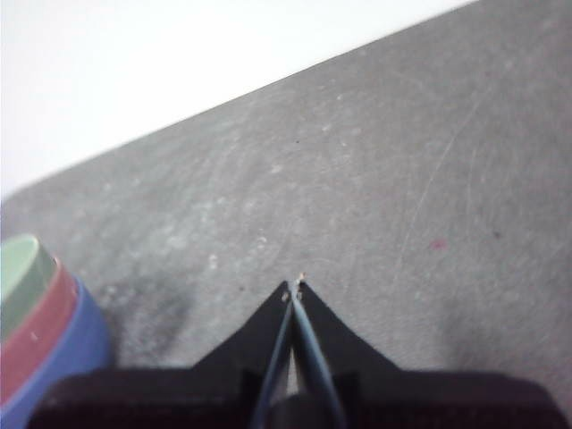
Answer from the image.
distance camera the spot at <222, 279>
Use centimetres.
Somewhere near 35.5 cm.
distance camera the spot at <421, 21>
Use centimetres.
Somewhere near 65.7 cm.
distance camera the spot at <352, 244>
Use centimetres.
Somewhere near 32.0 cm.
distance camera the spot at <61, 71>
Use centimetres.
Somewhere near 77.4 cm.
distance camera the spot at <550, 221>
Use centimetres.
Somewhere near 25.9 cm.
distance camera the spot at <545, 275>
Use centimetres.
Somewhere near 23.3 cm.
